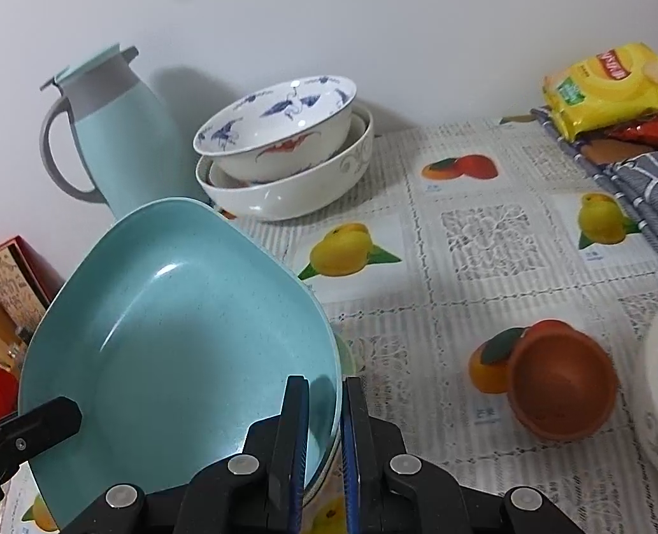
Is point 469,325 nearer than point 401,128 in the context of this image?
Yes

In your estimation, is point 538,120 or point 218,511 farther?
point 538,120

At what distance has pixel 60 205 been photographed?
57.1cm

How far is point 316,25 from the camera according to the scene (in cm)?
41.4

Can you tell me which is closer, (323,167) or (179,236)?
(179,236)

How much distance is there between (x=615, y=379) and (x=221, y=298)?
0.714ft

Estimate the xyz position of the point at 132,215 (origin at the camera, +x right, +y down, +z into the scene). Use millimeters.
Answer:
(-87, -24, 158)

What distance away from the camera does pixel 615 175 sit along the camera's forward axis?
30.0 centimetres

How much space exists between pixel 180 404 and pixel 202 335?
0.029 m

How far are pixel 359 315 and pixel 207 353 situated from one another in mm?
165

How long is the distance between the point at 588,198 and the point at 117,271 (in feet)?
1.253

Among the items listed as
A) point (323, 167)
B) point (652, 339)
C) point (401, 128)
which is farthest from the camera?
point (401, 128)

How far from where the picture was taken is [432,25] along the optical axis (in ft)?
1.343

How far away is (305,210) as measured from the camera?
14.53 inches

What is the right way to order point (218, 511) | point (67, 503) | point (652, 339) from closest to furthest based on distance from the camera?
point (218, 511), point (67, 503), point (652, 339)

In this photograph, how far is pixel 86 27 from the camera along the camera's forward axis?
1.257 feet

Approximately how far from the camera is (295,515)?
66 millimetres

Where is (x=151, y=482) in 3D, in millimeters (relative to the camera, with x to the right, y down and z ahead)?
(-72, 86, 130)

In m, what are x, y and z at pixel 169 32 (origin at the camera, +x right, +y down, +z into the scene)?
(-0.200, -0.303, 0.407)

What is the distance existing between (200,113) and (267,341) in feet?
1.460

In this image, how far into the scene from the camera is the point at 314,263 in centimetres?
33.8

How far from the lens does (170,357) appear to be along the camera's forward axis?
0.492 feet

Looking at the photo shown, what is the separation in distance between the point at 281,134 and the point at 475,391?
0.369 metres
